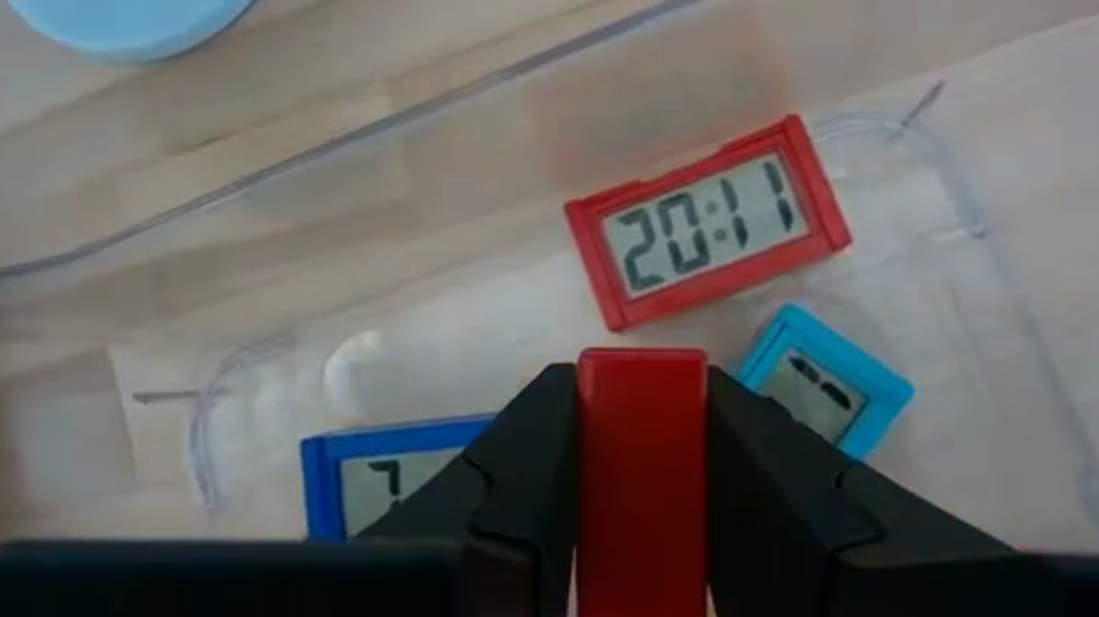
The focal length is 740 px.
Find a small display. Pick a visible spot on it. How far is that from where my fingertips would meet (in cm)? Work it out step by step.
Where the fingertips would meet: at (628, 397), depth ≈ 11.0 cm
Small display: at (809, 366), depth ≈ 17.7 cm
Ahead = object depth − fingertip depth = 17.7 − 11.0 = 6.7 cm
Right of the fingertips ≈ 5.0 cm
Down from the fingertips ≈ 0.4 cm
Distance = √(ahead² + right² + down²) = √(6.7² + 5.0² + 0.4²) = 8.4 cm
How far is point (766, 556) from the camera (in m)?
0.069
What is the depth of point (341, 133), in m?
0.219
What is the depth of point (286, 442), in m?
0.212
